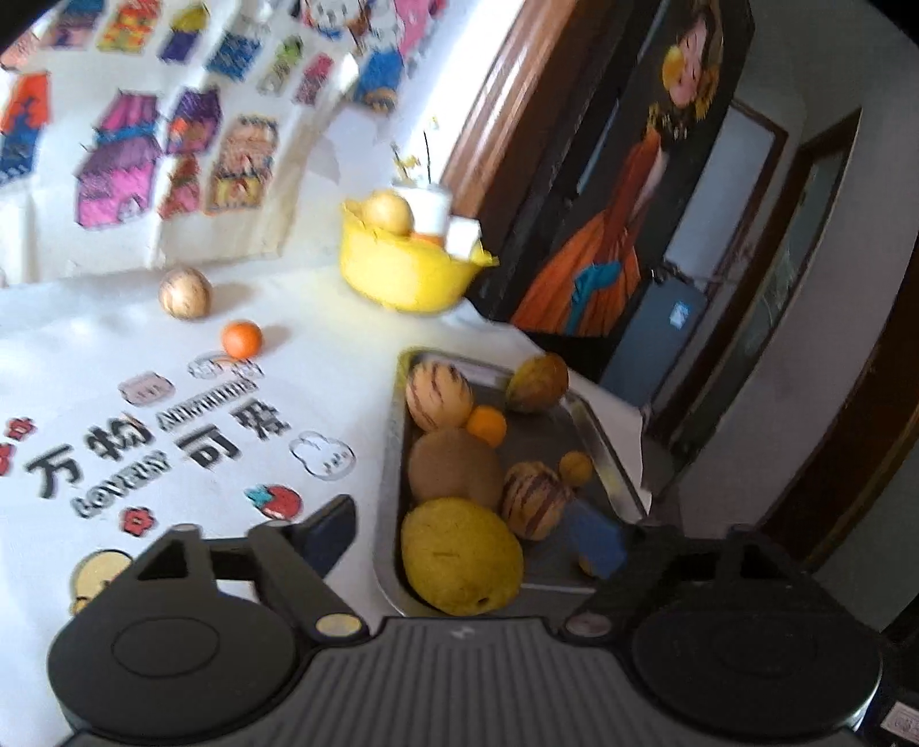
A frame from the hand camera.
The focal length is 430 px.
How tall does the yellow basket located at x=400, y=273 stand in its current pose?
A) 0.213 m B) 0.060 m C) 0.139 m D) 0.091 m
D

